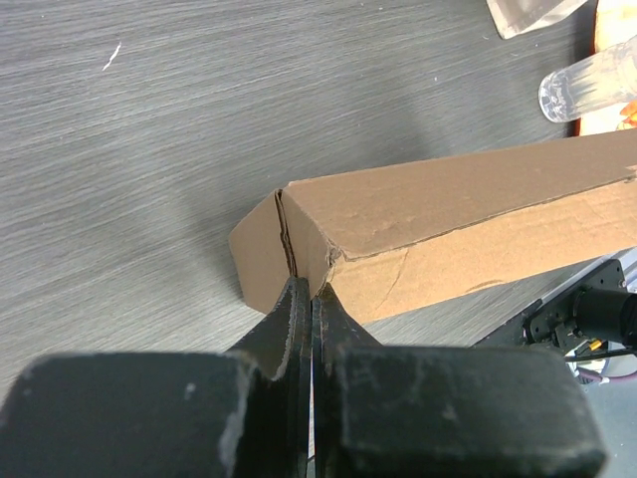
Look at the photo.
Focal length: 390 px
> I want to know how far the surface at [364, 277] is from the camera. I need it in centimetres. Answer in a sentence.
The surface at [364, 277] has a depth from the camera of 14.8 cm.
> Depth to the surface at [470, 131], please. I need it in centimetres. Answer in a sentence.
The surface at [470, 131] has a depth from the camera of 43.7 cm.
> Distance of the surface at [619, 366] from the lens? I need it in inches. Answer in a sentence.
The surface at [619, 366] has a depth from the camera of 21.5 in.
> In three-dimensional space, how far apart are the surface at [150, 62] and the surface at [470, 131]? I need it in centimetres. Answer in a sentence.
The 3D distance between the surface at [150, 62] and the surface at [470, 131] comes to 33.0 cm.
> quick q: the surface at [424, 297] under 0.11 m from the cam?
no
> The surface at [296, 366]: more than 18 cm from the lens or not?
no
